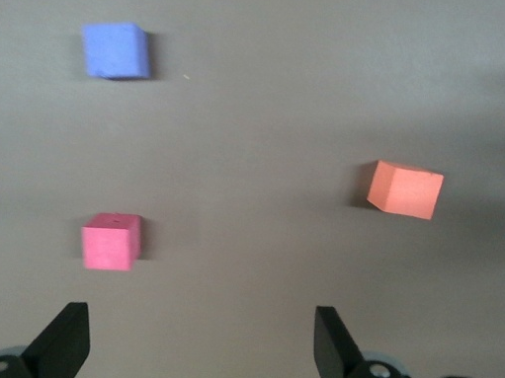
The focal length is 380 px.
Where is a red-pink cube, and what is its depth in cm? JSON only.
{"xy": [112, 240], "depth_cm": 50.1}
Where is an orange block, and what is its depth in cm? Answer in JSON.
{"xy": [404, 189], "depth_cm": 48.1}
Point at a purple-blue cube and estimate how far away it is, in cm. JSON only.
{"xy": [115, 47], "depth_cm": 44.4}
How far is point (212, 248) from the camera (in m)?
0.564
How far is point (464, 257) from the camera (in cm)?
56.3
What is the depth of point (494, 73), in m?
0.501
